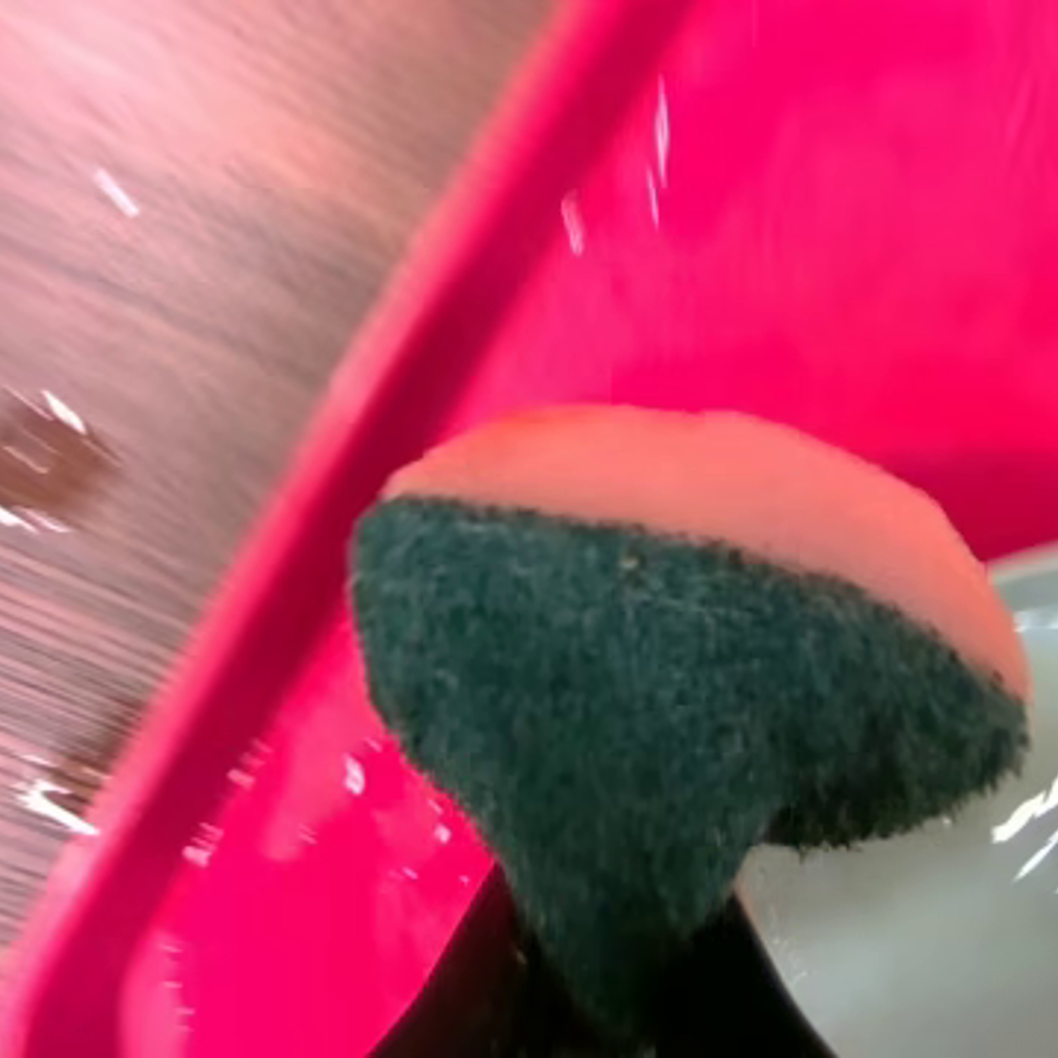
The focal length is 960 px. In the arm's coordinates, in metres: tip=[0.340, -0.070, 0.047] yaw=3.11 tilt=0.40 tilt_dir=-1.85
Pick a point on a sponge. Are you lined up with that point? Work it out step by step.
Sponge: pixel (671, 677)
Going straight down, the gripper lands at: (604, 869)
Gap right in the picture: about 0.002 m
Gap up in the picture: about 0.025 m
Picture right, in the arm's axes = (cos(yaw), sin(yaw)) = (cos(3.11), sin(3.11)) = (-1.000, 0.032)
Picture up, in the arm's axes = (-sin(yaw), cos(yaw)) = (-0.032, -1.000)
Move = gap right * picture right + gap up * picture up = 0.002 * (-1.000, 0.032) + 0.025 * (-0.032, -1.000) = (-0.003, -0.025) m
Target = tip + move = (0.340, -0.070) + (-0.003, -0.025) = (0.337, -0.095) m
Length of the move = sqrt((-0.003)^2 + (-0.025)^2) = 0.025 m
Lined up (within 0.02 m)? 0.025 >= 0.02, so no
